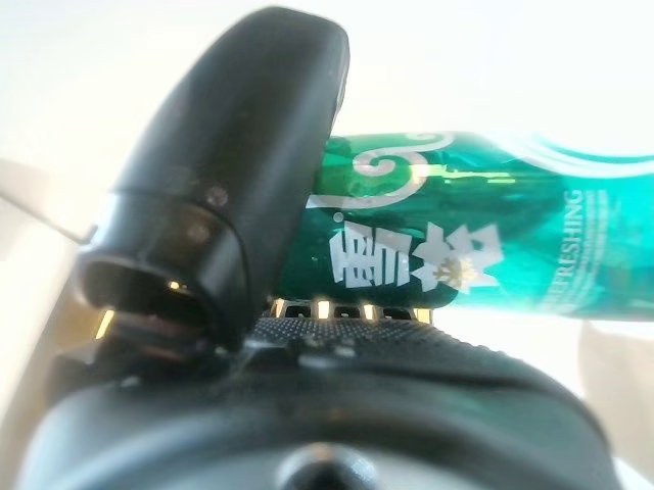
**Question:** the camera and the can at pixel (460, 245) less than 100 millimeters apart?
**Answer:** Yes.

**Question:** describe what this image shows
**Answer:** A wrist-camera view of a black gripper at a green drink can with white Chinese lettering lying on its side, against a bright, washed-out background.

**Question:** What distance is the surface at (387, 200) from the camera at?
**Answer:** 83 millimeters from the camera.

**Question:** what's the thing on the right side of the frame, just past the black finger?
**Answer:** a green beverage can

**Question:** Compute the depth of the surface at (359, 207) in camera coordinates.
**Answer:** Estimated at 83 millimeters.

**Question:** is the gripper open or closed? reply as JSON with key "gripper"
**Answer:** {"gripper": "open"}

